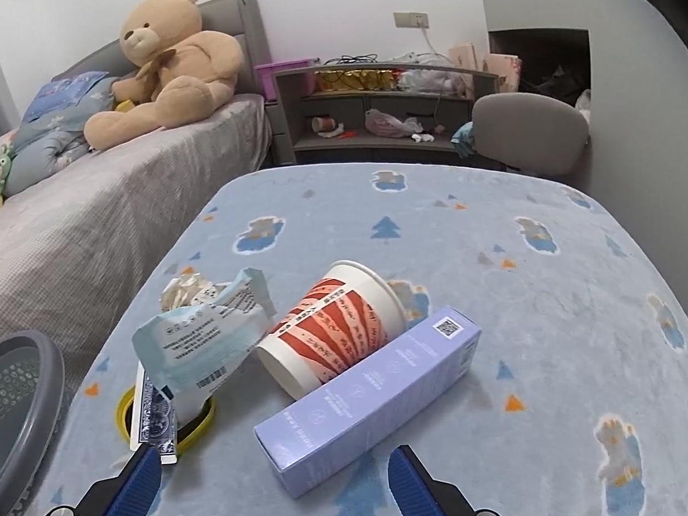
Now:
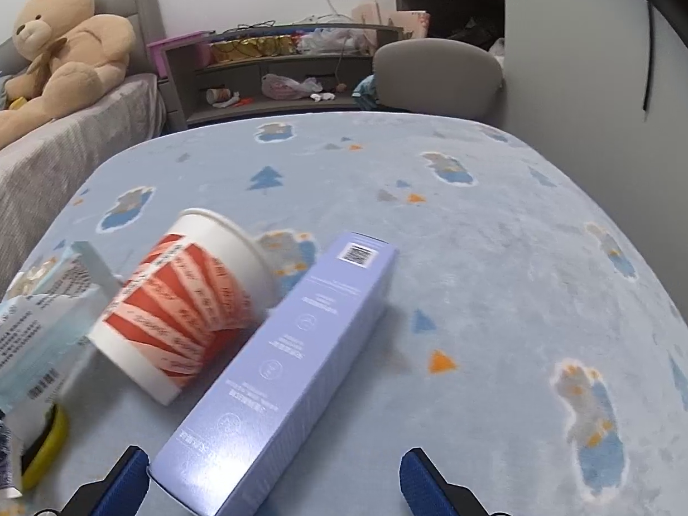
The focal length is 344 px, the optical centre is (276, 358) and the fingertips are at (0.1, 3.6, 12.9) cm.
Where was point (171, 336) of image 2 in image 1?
[332, 357]
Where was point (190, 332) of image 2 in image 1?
[345, 357]
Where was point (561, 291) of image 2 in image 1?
[614, 357]
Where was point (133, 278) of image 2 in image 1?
[303, 308]
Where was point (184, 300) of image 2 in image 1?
[345, 333]
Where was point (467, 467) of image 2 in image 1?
[522, 483]
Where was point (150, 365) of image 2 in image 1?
[314, 376]
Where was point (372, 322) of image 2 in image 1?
[454, 372]
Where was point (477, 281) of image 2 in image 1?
[549, 343]
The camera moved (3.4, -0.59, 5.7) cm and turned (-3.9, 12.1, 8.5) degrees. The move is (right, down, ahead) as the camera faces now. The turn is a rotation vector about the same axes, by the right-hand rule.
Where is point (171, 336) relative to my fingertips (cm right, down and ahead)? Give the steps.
Same point in image 1: (332, 357)
Lens distortion: small
Without the rotation = (332, 357) rotated by (3.9, -12.1, -8.5) degrees = (257, 331)
Parallax in x = 257 - 171 = 86 px
Pixels from centre = 257 - 276 = -19 px
Depth = (focal length * move right - pixels from centre * move ahead) / parallax = (344 * 3.4 - (-19) * 5.7) / 86 = (1169.6 - (-108.3)) / 86 = 1277.9 / 86 = 14.9 cm
Right of the camera ~ -4.7 cm
Down from the camera ~ -1.0 cm
From the fingertips = (right, down, depth) - fingertips = (-4.7, -1.0, 14.9) - (0.1, 3.6, 12.9) = (-4.8, -4.6, 2.0) cm
Between the fingers? no
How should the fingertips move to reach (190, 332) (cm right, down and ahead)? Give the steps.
Same point in image 1: (345, 357)
Lens distortion: small
Without the rotation = (345, 357) rotated by (3.9, -12.1, -8.5) degrees = (269, 329)
Parallax in x = 269 - 190 = 79 px
Pixels from centre = 269 - 276 = -7 px
Depth = (focal length * move right - pixels from centre * move ahead) / parallax = (344 * 3.4 - (-7) * 5.7) / 79 = (1169.6 - (-39.9)) / 79 = 1209.5 / 79 = 15.3 cm
Right of the camera = (x - centre x) * depth / focal length = (190 - 276) * 15.3 / 344 = -3.8 cm
Down from the camera = (y - centre y) * depth / focal length = (332 - 358) * 15.3 / 344 = -1.2 cm
From the fingertips = (right, down, depth) - fingertips = (-3.8, -1.2, 15.3) - (0.1, 3.6, 12.9) = (-3.9, -4.8, 2.4) cm
Between the fingers? no
